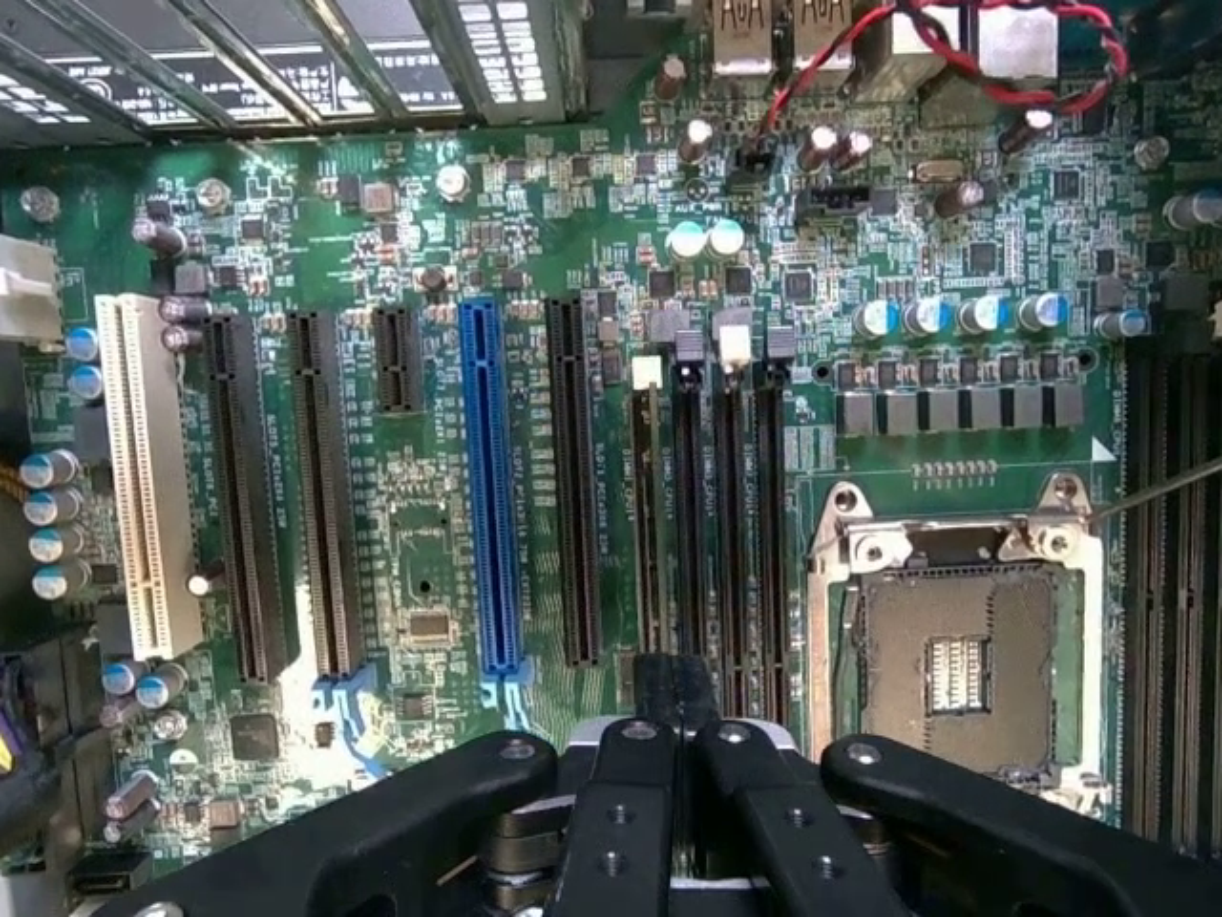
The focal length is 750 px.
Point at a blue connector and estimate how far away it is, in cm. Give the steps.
Pixel: (489, 472)
Opposite edges: (477, 299), (504, 676)
Size in pixels = sqrt((504 - 477)^2 + (676 - 299)^2) = 378 px
Real size: about 9.2 cm
Depth = focal length * real size / size in pixels = 750 * 9.2 / 378 = 18.3 cm
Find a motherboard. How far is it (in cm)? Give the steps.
Pixel: (440, 425)
Opposite edges: (35, 474), (1126, 417)
Size in pixels = sqrt((1126 - 35)^2 + (474 - 417)^2) = 1092 px
Real size: about 27.1 cm
Depth = focal length * real size / size in pixels = 750 * 27.1 / 1092 = 18.6 cm
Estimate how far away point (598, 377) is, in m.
0.19
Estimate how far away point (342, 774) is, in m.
0.20
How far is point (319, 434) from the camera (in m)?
0.18
